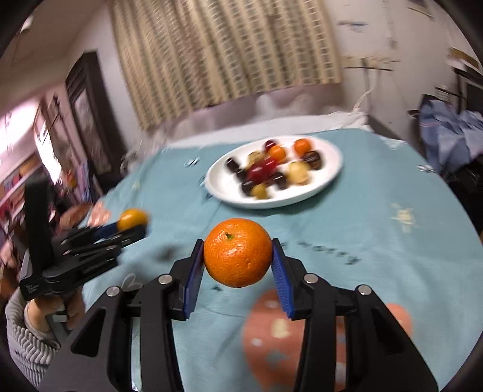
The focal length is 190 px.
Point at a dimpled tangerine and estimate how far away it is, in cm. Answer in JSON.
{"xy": [238, 252], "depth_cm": 9.8}
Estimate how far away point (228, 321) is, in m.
0.154
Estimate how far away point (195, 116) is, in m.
1.222
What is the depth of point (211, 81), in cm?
91.1
